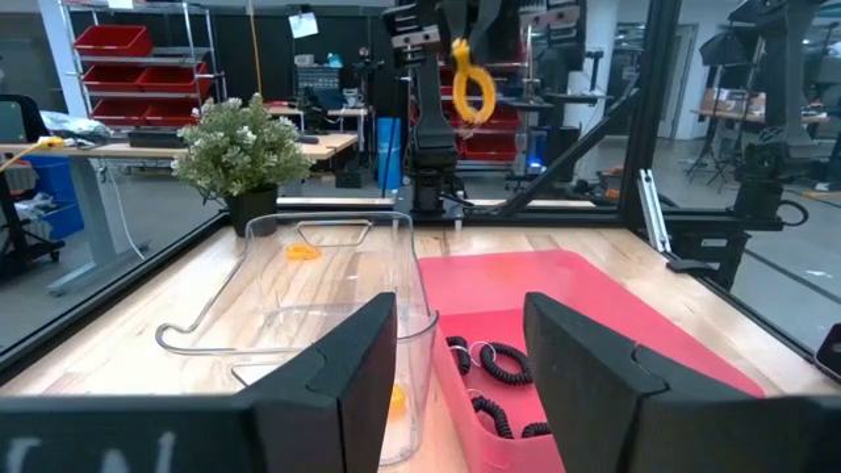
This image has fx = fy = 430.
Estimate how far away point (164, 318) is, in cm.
47.1
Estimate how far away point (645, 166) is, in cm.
73.6
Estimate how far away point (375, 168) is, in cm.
355.9
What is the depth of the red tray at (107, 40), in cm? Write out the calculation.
Real size ≈ 58.4 cm
Edges: (76, 39), (150, 41)
Apparent size = sqrt((150 - 76)^2 + (41 - 39)^2) = 74 px
Distance = focal length * real size / apparent size = 430 * 58.4 / 74 = 339.4 cm
